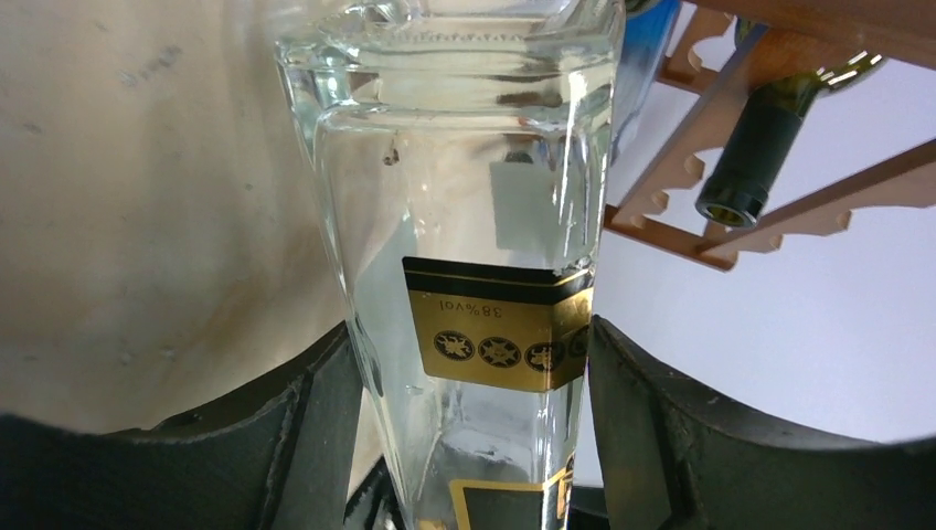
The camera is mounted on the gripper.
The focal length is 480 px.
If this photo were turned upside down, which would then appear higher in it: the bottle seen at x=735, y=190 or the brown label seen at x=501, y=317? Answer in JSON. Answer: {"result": "the brown label"}
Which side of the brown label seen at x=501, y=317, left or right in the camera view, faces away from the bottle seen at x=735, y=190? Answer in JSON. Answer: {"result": "left"}
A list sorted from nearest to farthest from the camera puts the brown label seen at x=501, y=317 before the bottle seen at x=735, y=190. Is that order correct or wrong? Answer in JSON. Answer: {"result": "correct"}
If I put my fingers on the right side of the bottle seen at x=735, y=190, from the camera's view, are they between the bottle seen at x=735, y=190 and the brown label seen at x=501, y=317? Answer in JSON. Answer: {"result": "no"}
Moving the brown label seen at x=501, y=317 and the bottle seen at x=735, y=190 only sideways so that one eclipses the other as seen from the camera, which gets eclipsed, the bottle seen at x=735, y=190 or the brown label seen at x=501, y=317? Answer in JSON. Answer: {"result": "the bottle"}
